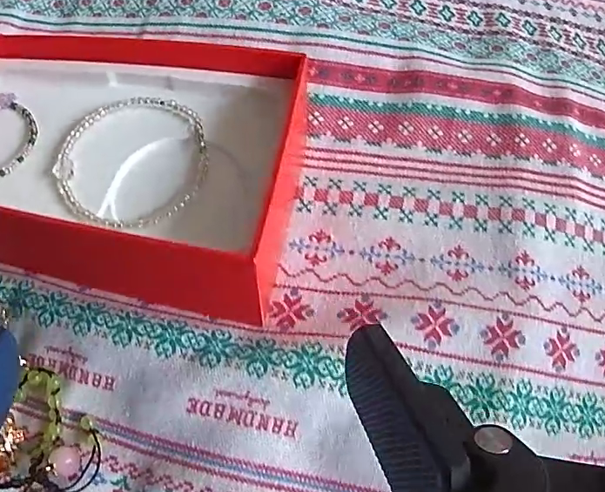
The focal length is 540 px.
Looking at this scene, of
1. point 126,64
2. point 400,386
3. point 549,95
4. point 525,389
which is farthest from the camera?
point 549,95

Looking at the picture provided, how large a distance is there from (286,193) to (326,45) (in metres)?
0.10

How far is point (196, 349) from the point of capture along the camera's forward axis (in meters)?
0.19

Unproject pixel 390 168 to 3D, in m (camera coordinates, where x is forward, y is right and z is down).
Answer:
(0.243, 0.041, -0.035)

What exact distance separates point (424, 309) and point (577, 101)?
0.485 feet

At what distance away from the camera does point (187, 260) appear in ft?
0.55

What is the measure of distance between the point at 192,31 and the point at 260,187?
0.13 metres

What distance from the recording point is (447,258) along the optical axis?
0.22 meters

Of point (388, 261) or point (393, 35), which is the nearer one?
point (388, 261)

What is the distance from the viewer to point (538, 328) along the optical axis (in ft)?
0.65

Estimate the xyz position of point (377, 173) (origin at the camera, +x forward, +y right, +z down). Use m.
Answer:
(0.243, 0.035, -0.032)

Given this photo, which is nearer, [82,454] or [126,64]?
[82,454]

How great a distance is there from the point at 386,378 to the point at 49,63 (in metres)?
0.21

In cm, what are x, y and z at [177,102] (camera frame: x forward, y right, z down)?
(21.4, -5.2, -6.0)

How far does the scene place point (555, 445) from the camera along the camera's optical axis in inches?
7.15

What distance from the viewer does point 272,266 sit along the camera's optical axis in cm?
19.7

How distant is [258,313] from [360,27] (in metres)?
0.17

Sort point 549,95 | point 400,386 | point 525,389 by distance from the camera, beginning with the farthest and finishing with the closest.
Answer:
point 549,95
point 525,389
point 400,386

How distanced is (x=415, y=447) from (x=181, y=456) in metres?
0.12

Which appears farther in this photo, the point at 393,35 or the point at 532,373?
the point at 393,35

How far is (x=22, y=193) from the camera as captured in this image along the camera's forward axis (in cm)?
19.4

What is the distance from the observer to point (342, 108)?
10.08 inches

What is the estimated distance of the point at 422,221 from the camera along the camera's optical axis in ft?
0.75
